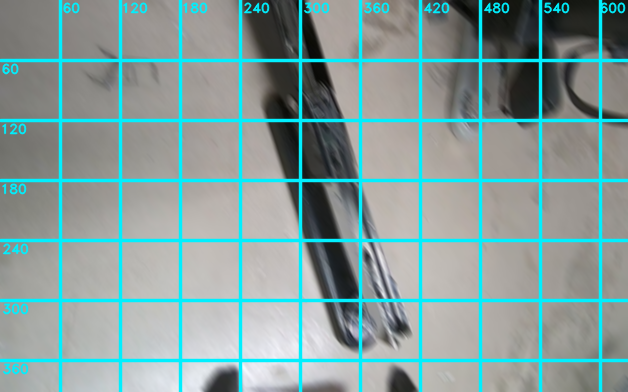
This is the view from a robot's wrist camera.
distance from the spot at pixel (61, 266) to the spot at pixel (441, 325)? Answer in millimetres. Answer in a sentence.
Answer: Between the spot at pixel (61, 266) and the spot at pixel (441, 325), the distance is 250 mm.
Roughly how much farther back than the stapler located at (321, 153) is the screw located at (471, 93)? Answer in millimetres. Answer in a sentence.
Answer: The range offset of the screw located at (471, 93) beyond the stapler located at (321, 153) is 97 mm.
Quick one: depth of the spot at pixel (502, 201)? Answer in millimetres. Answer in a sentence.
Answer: From the viewpoint of this photo, the spot at pixel (502, 201) is 338 mm away.
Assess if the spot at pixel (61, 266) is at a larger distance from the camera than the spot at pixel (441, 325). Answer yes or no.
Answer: no
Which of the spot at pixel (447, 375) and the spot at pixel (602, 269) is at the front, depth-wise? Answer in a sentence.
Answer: Out of the spot at pixel (447, 375) and the spot at pixel (602, 269), closest to the camera is the spot at pixel (447, 375).
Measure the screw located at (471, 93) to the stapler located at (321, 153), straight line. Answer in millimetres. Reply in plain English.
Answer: Straight-line distance, the screw located at (471, 93) to the stapler located at (321, 153): 162 mm.
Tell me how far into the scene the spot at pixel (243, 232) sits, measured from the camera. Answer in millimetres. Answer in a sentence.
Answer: The spot at pixel (243, 232) sits 202 mm from the camera.
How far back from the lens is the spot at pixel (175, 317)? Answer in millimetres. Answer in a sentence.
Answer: From where the picture was taken, the spot at pixel (175, 317) is about 183 mm away.
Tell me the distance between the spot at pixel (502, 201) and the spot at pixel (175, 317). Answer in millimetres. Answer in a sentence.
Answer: The distance of the spot at pixel (502, 201) from the spot at pixel (175, 317) is about 283 mm.
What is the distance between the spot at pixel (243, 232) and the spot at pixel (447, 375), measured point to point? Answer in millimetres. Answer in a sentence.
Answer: The 3D distance between the spot at pixel (243, 232) and the spot at pixel (447, 375) comes to 202 mm.
